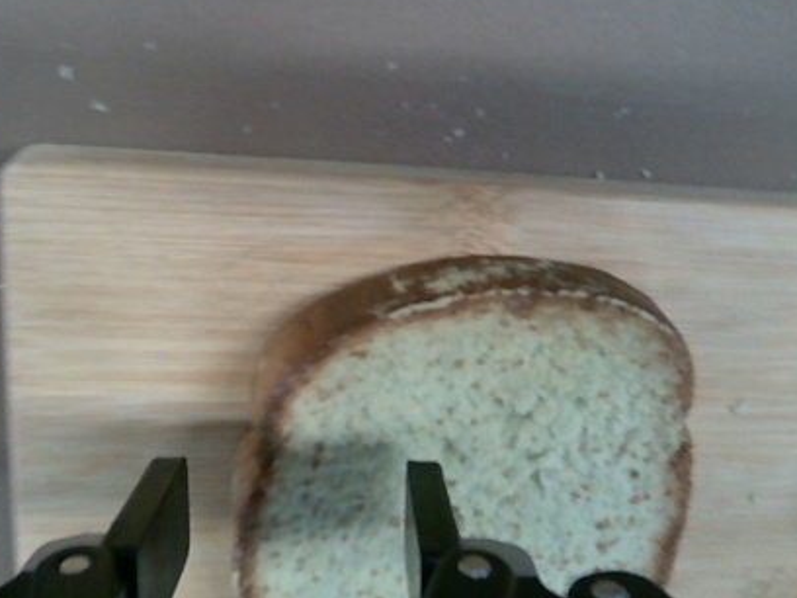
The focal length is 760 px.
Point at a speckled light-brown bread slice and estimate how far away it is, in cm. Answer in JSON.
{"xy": [534, 376], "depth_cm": 15.9}
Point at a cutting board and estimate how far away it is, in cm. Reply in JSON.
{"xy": [153, 264], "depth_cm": 15.9}
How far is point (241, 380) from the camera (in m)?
0.17
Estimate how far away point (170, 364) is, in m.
0.17
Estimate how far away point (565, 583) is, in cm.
18.0
